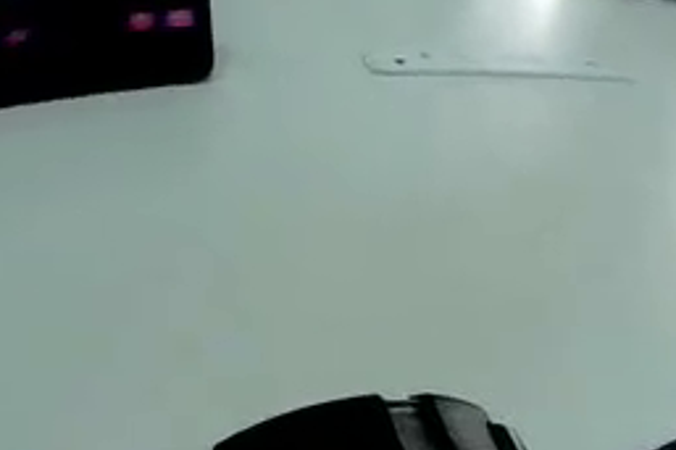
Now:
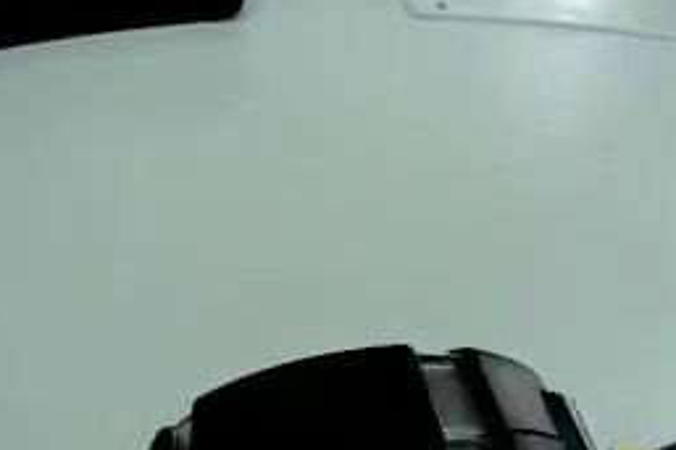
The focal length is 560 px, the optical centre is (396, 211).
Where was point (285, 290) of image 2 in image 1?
[273, 344]
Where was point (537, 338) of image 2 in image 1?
[502, 373]
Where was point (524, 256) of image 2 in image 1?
[489, 301]
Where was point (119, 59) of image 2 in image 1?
[98, 122]
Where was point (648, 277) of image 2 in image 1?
[605, 312]
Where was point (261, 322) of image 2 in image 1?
[254, 374]
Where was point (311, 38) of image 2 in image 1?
[280, 97]
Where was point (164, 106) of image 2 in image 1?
[146, 170]
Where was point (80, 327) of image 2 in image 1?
[87, 385]
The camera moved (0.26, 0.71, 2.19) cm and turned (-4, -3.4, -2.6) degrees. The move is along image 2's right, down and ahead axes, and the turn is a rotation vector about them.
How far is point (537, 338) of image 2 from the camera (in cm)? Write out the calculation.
In image 1: (502, 373)
Lens distortion: too large to triangulate
Depth by eye ≈ 20.1 cm
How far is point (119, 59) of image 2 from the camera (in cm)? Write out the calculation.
In image 1: (98, 122)
Lens distortion: too large to triangulate
Depth by eye ≈ 34.5 cm
